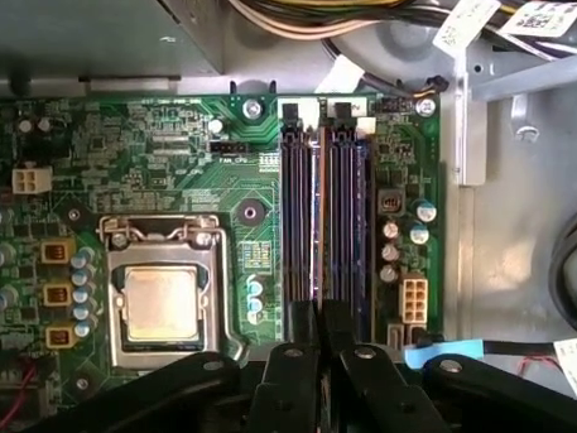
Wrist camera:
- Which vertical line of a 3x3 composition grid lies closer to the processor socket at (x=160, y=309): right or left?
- left
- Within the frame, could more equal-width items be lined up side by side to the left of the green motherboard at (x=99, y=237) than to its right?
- no
